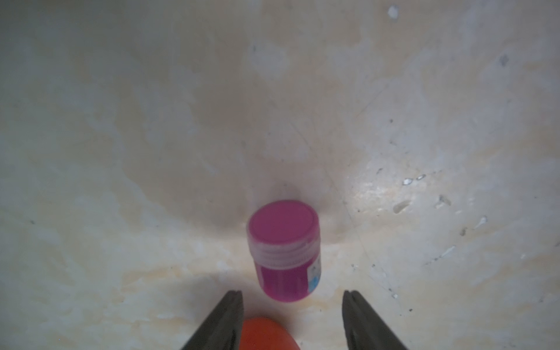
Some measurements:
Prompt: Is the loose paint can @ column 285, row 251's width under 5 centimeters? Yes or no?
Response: yes

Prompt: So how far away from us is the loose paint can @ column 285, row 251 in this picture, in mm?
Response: 79 millimeters

